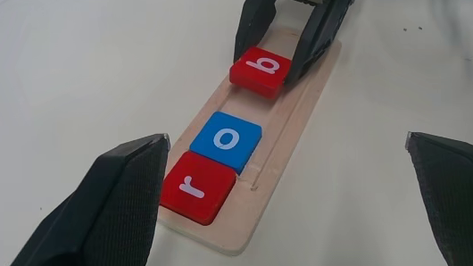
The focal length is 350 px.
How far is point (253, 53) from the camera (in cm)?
22.3
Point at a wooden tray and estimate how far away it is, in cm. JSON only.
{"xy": [283, 116], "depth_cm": 20.7}
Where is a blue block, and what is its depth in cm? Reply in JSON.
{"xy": [228, 140], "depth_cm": 18.9}
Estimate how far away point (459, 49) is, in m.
0.256
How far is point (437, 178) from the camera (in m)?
0.089
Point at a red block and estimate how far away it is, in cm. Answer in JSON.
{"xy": [198, 185], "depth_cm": 17.2}
